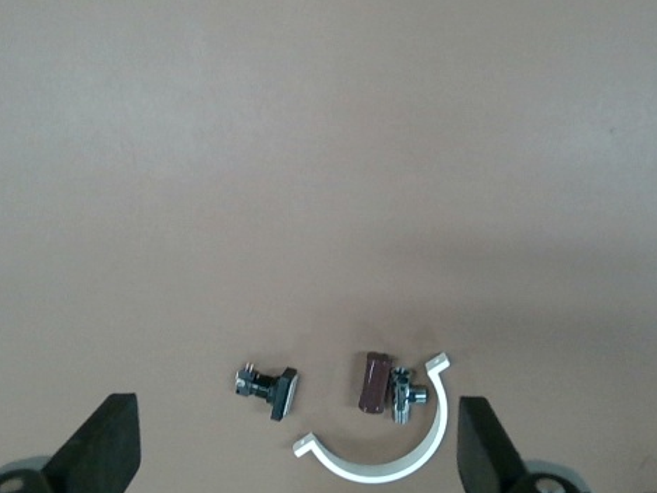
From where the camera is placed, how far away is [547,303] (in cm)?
60.6

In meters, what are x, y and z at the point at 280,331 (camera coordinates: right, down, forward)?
(-0.053, 0.094, 0.609)

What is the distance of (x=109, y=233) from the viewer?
59.3 cm

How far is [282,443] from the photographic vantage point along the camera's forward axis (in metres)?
0.628

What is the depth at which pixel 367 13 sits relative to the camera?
561 mm

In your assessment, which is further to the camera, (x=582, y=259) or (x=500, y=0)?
(x=582, y=259)

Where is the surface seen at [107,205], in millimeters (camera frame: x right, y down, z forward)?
(-241, -45, 589)

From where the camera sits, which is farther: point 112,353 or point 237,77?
point 112,353

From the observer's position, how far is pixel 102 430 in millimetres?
130

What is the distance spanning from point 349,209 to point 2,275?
39.0 centimetres

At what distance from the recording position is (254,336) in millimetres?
610

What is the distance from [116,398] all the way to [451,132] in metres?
0.496

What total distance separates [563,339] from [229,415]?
1.270ft

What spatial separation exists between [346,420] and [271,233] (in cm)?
23.0

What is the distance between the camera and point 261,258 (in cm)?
59.8

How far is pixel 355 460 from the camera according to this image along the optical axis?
0.631 metres

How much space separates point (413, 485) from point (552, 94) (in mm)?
466

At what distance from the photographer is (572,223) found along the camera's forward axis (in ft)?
1.949

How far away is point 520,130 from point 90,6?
0.477 metres

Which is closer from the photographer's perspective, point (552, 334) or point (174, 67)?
point (174, 67)

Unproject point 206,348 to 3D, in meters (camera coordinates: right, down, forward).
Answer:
(-0.136, 0.113, 0.612)
